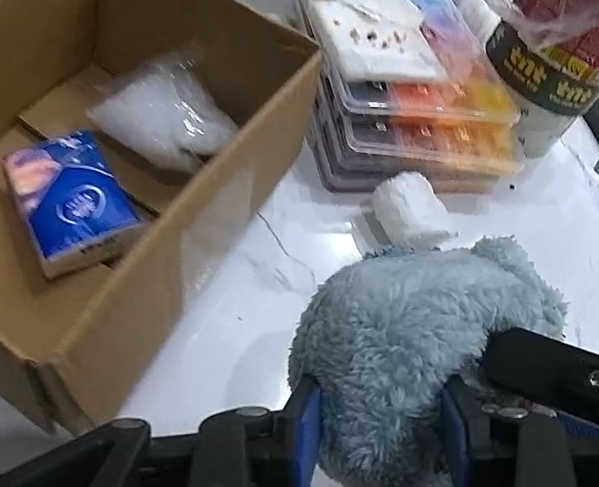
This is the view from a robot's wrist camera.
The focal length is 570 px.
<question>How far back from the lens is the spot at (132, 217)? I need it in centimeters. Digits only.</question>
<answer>26.8</answer>
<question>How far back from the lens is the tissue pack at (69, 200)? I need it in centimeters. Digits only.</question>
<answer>25.9</answer>
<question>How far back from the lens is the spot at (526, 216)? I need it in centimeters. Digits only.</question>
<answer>39.5</answer>
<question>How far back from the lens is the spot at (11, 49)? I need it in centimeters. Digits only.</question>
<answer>26.9</answer>
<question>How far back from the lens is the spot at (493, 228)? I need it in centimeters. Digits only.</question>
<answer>37.9</answer>
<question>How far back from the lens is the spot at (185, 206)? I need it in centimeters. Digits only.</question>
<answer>20.4</answer>
